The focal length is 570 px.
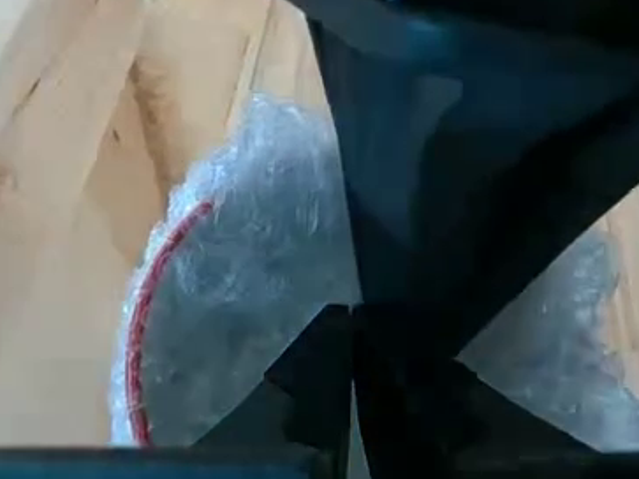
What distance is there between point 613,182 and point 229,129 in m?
0.203

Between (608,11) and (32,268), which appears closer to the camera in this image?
(608,11)

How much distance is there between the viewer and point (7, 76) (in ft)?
0.799

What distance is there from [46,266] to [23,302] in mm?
15

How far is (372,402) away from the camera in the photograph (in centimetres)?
8.9

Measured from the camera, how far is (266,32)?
0.292 meters

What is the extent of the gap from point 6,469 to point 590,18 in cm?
7.6

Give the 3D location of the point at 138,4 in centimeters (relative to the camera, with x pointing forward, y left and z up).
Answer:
(28.1, 9.2, 11.8)

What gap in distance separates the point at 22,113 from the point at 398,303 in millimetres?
209

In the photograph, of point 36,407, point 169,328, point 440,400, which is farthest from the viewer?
point 36,407

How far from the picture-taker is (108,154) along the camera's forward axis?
23.9cm

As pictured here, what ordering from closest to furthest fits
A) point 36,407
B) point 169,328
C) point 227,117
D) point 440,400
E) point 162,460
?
point 162,460
point 440,400
point 169,328
point 36,407
point 227,117

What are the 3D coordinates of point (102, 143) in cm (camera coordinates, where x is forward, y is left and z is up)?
(24.1, 9.3, 4.1)

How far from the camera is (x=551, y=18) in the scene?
0.230 ft

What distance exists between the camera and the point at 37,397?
192 mm

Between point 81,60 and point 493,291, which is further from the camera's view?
point 81,60

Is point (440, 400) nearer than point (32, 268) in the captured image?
Yes

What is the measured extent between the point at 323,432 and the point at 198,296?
67mm

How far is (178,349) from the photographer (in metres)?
0.120

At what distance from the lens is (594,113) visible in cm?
7.2

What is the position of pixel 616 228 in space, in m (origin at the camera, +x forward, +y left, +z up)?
(0.283, -0.145, 0.006)

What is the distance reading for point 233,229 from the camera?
0.396 ft

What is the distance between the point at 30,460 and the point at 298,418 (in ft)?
0.110
